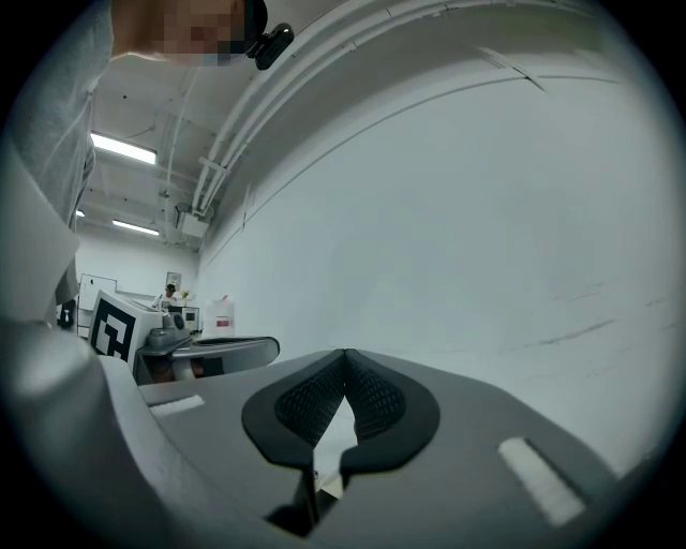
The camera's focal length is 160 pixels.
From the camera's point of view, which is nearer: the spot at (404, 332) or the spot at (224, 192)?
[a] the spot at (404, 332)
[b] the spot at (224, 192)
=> [a]
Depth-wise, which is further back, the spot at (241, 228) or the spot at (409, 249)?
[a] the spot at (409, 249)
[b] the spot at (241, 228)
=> [b]
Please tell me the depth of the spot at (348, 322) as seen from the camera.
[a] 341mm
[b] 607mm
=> [b]
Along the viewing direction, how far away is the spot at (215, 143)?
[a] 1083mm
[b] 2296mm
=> [a]
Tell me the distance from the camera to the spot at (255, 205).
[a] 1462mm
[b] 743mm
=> [a]
